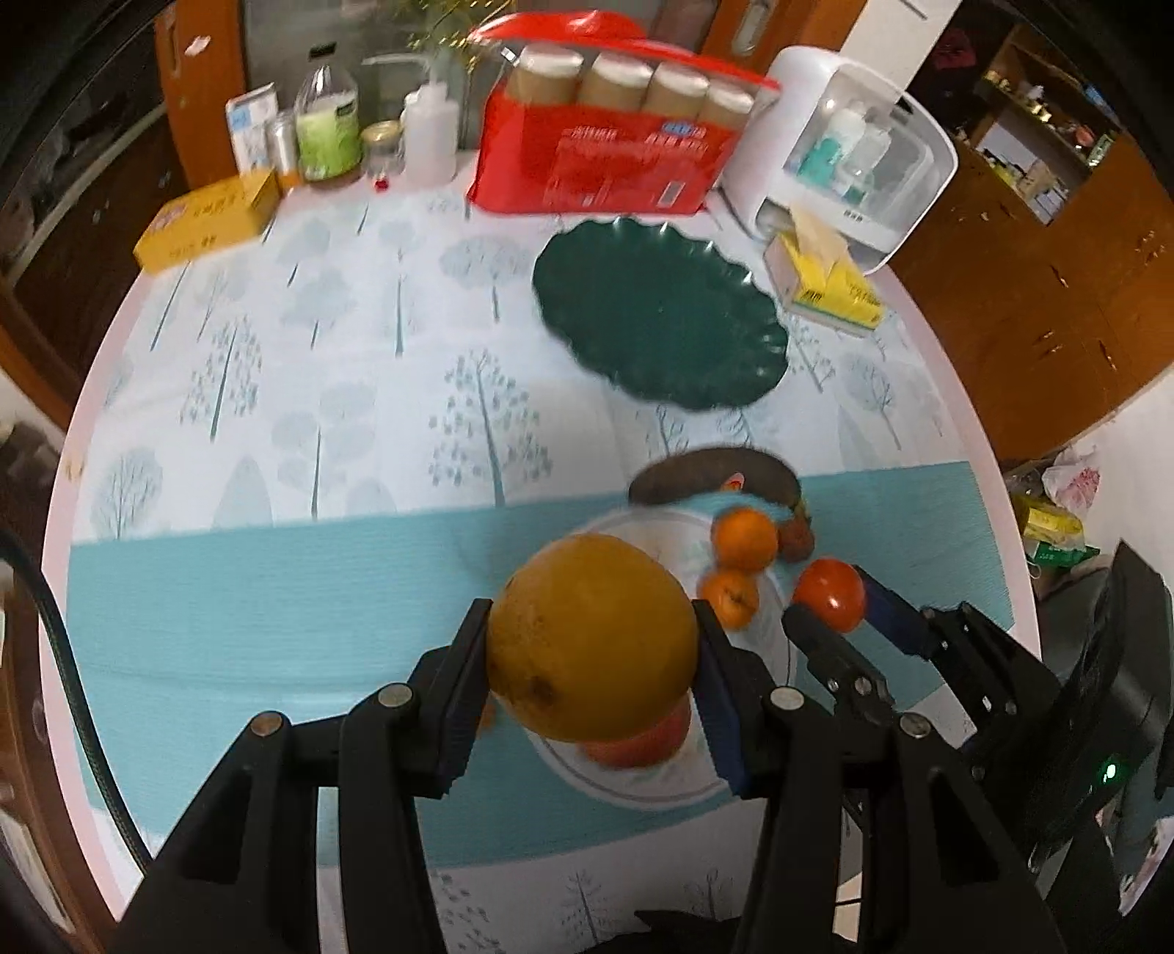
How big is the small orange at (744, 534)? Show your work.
Actual size ≈ 4.3 cm
Opposite edges: (744, 506), (744, 570)
Size in the image = 570 - 506 = 64 px
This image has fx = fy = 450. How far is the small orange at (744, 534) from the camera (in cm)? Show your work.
Distance from the camera = focal length × actual size / size in the image = 450 × 4.3 / 64 = 30.2 cm
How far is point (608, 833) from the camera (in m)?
0.225
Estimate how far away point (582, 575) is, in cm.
9.5
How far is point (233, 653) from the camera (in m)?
0.214
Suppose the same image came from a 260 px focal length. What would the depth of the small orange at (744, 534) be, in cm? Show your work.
Distance from the camera = focal length × actual size / size in the image = 260 × 4.3 / 64 = 17.5 cm
